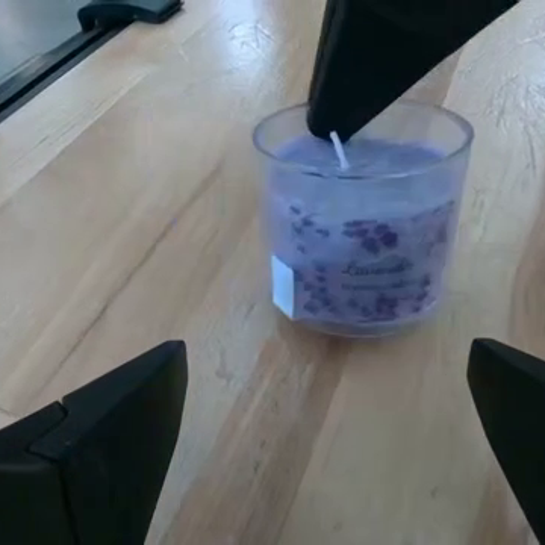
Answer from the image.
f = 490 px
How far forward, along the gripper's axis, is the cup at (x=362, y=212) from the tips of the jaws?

0.9 cm

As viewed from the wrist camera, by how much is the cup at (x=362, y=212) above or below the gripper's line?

Up 3.1 cm

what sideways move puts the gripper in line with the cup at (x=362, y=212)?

Right 0.8 cm

